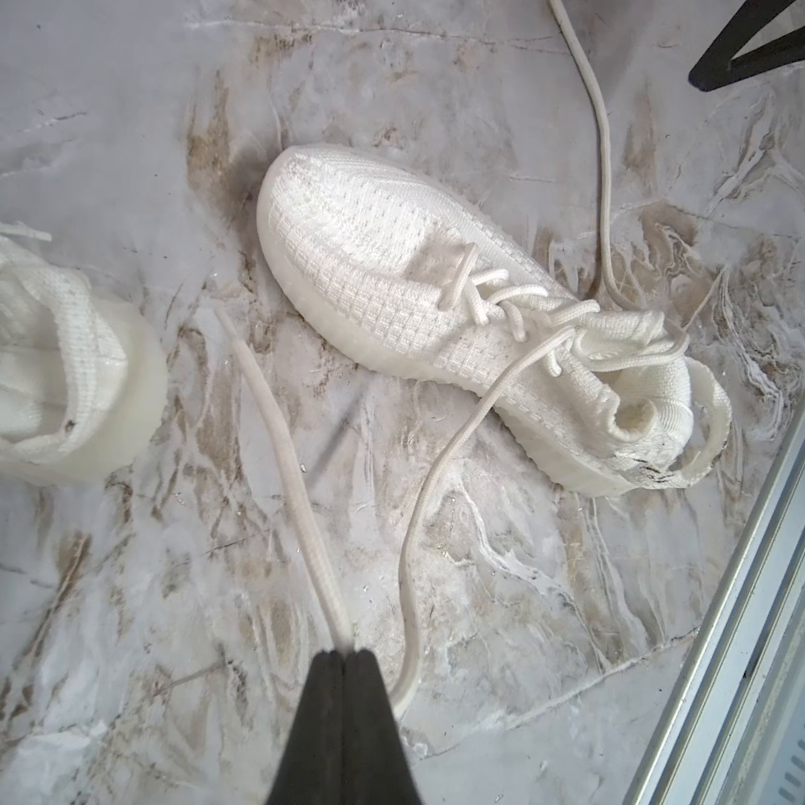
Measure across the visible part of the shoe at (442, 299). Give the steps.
True size ≈ 22.7 cm
Edge pixels: (259, 192), (712, 458)
Apparent size = √((712 − 259)² + (458 − 192)²) = 525 px
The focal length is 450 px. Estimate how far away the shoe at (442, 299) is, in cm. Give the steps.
Distance from the camera = focal length × true size ÷ apparent size = 450 × 22.7 ÷ 525 = 19.5 cm
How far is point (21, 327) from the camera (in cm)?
14.2
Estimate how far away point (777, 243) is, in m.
0.310
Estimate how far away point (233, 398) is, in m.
0.215
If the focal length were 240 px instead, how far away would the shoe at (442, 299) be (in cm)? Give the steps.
Distance from the camera = focal length × true size ÷ apparent size = 240 × 22.7 ÷ 525 = 10.4 cm
